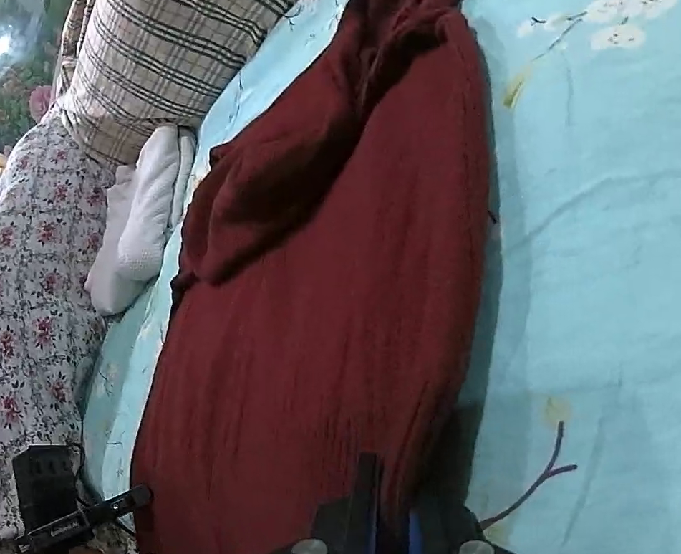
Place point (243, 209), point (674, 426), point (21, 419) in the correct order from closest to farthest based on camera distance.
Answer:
point (674, 426), point (243, 209), point (21, 419)

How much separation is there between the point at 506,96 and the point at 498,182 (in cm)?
4.7

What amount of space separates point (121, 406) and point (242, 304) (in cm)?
43.4

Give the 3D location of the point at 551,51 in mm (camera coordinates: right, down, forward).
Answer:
(78, -92, 143)

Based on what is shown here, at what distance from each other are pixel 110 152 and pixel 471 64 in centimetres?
98.6

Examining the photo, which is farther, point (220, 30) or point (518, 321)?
point (220, 30)

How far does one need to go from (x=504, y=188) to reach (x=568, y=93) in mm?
42

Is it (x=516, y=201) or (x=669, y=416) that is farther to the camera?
(x=516, y=201)

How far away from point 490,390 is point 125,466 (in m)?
0.546

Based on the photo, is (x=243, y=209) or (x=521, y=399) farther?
(x=243, y=209)

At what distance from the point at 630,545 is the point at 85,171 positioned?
3.713 ft

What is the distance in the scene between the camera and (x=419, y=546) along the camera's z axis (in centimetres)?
6.9

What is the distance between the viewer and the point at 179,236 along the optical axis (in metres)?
0.681

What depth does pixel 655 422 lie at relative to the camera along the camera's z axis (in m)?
0.063

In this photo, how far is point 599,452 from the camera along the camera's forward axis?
0.070 m

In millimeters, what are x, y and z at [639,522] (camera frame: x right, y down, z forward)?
(53, 42, 56)

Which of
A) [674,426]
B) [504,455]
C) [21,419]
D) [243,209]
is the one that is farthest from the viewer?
[21,419]

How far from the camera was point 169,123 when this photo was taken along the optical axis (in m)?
0.820

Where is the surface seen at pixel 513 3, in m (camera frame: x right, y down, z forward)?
(0.086, -0.154, 0.193)

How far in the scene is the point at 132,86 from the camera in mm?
736

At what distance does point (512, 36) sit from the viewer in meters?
0.175

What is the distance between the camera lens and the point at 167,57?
0.674 m

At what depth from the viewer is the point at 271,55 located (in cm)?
61.6
